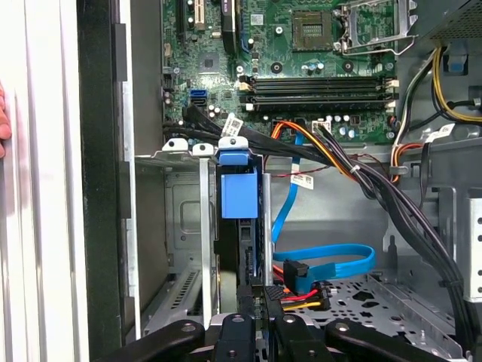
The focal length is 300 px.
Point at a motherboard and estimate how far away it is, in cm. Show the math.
Pixel: (265, 62)
Edges: (163, 72), (395, 72)
Size in pixels = 395 - 163 = 232 px
True size: about 24.4 cm
Distance from the camera = focal length * true size / size in pixels = 300 * 24.4 / 232 = 31.6 cm
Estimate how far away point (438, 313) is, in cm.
24.7
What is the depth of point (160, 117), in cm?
29.9
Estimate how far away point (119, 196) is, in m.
0.164
